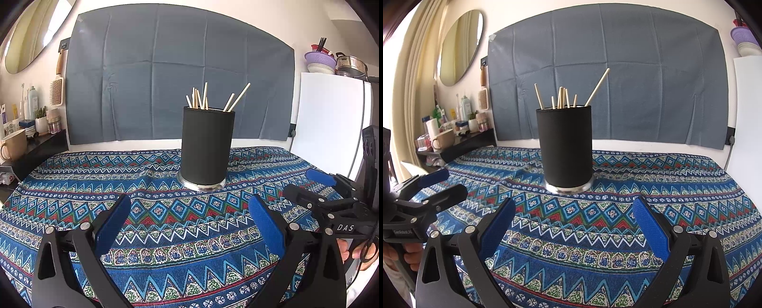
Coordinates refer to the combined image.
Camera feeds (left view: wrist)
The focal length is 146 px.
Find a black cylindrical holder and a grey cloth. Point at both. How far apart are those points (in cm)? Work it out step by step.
Black cylindrical holder: at (205, 147), depth ≈ 27.2 cm
Grey cloth: at (178, 78), depth ≈ 50.5 cm
Offset across the image ≈ 28.7 cm
Depth offset = 50.5 - 27.2 = 23.3 cm
Distance = √(offset across the image² + depth offset²) = √(28.7² + 23.3²) = 37.0 cm
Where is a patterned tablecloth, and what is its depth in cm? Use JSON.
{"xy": [165, 242], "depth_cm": 17.6}
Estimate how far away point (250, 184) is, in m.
0.332
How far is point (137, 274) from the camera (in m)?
0.122
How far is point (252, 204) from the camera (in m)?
0.098
